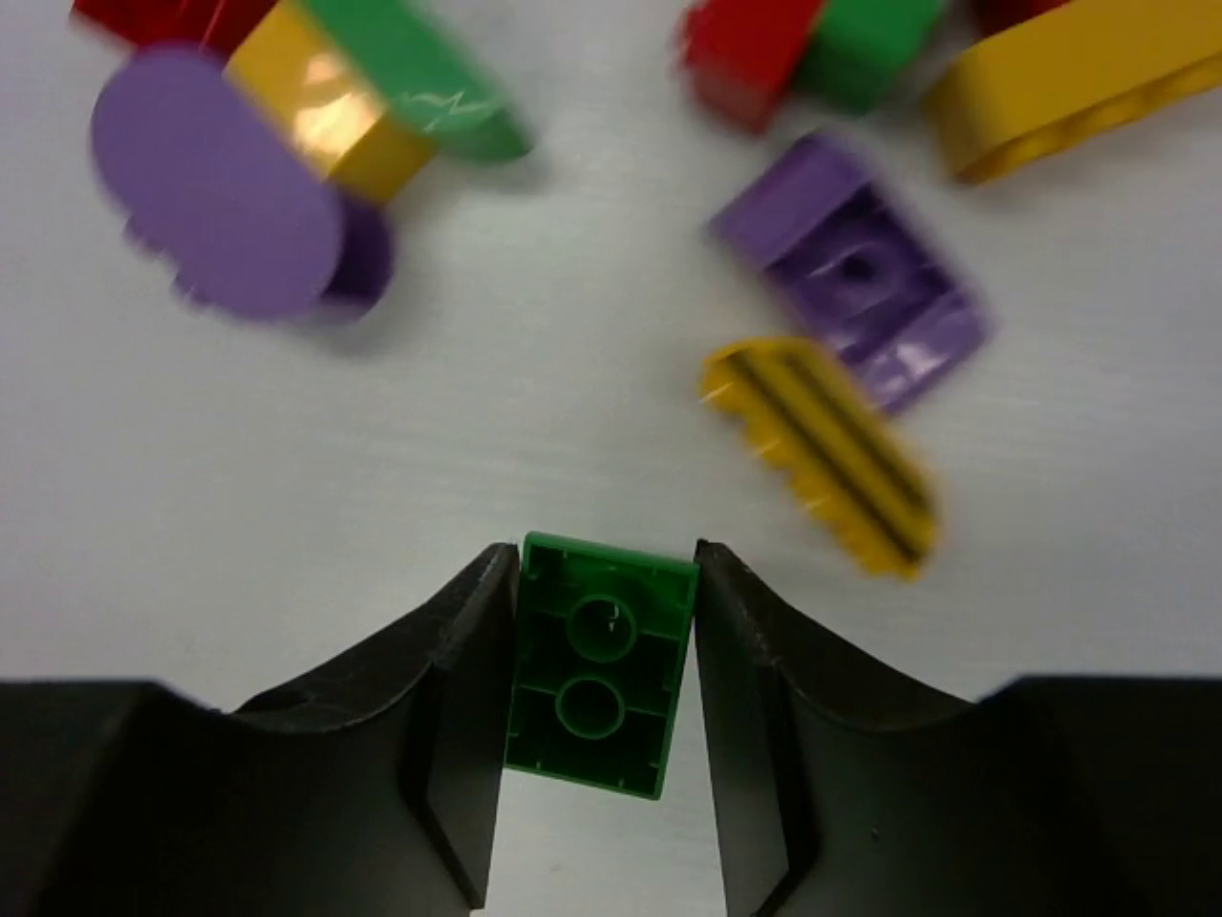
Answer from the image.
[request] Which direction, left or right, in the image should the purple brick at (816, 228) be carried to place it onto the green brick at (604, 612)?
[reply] Left
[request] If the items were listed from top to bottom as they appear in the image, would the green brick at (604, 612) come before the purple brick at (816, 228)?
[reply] No
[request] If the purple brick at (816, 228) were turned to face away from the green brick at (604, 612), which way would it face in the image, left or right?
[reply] Right
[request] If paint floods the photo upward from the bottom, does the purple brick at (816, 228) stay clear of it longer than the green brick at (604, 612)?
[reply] Yes
